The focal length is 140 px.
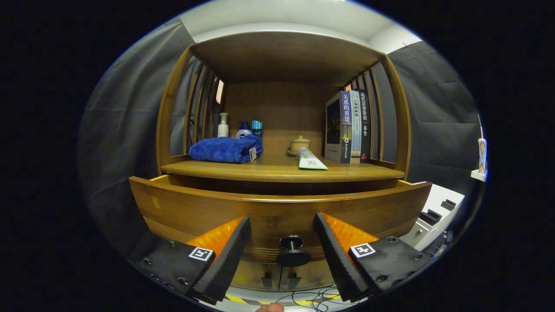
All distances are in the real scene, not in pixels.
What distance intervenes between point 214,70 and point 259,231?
0.600 metres

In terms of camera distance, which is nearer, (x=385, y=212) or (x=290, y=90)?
(x=385, y=212)

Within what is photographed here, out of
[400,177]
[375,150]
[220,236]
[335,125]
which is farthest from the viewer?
[335,125]

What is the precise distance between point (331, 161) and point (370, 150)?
0.146 meters

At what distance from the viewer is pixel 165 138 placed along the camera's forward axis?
24.3 cm

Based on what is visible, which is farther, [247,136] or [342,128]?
[247,136]

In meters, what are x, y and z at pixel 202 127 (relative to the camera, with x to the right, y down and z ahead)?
(-0.269, -0.133, 0.420)

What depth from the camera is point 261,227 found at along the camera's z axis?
0.145 metres

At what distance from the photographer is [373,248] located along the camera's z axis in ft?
0.198

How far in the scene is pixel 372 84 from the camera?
32.8 centimetres

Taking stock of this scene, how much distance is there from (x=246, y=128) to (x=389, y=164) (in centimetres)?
50.7

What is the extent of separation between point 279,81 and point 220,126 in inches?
13.70

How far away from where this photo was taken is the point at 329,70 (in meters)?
0.410

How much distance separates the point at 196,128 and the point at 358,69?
61.3 cm

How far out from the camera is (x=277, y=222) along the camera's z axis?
0.145m

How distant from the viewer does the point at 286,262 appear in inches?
4.07

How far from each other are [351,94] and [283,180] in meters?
0.369

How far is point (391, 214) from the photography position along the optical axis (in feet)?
0.493

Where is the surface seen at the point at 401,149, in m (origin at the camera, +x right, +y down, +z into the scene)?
(0.291, -0.033, 0.251)

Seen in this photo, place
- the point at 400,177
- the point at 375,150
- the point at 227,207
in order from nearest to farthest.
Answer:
the point at 227,207
the point at 400,177
the point at 375,150

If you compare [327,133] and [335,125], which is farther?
[327,133]

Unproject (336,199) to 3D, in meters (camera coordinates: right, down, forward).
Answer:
(0.062, 0.049, 0.144)

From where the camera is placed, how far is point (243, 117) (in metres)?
0.568
